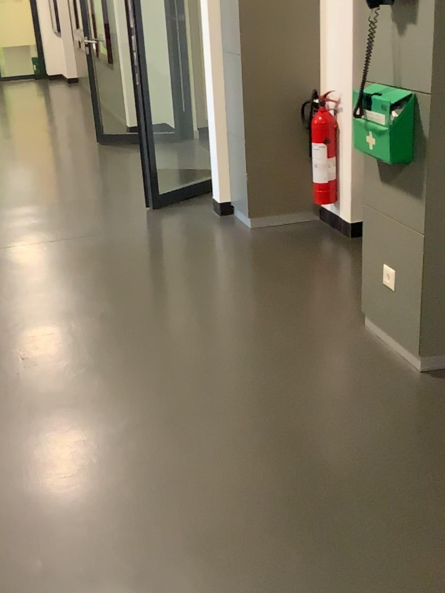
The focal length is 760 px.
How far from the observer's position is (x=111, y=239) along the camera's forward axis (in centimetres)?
493

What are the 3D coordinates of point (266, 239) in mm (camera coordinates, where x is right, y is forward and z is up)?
(274, 4776, 356)

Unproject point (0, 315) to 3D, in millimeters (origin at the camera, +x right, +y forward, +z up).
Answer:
(-1134, 3876, -94)

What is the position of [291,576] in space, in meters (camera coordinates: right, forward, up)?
(0.19, 2.06, -0.75)

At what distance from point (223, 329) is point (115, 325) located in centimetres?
53

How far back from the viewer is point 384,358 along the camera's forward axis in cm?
322

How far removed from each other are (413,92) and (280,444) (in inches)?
52.9

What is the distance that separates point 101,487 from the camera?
2.49 meters

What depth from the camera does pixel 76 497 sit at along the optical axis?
2.44 meters

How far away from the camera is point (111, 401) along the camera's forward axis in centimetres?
300

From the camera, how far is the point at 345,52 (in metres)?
4.37

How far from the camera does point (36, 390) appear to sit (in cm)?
310

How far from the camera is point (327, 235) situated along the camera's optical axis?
4.79m

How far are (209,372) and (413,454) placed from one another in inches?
37.7

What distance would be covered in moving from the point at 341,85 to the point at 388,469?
2.62 meters

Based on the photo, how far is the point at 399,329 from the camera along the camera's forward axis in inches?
124
